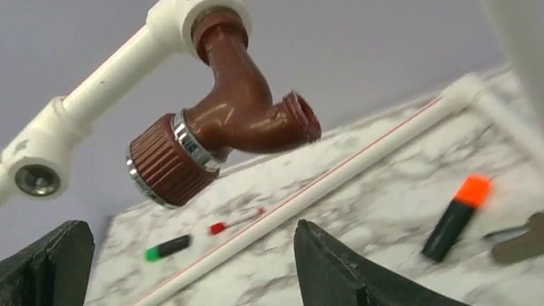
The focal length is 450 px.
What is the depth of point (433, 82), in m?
0.608
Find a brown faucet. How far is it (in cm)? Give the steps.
Pixel: (175, 159)
Opposite edges: (132, 177), (262, 75)
Size in the image = sqrt((262 - 132)^2 + (177 - 75)^2) = 165 px
Real size: about 6.9 cm
Distance = focal length * real size / size in the image = 450 * 6.9 / 165 = 18.8 cm
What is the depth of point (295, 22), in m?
0.585
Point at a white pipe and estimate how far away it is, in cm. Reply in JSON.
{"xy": [441, 106], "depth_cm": 57.1}
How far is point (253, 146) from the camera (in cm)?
16.8
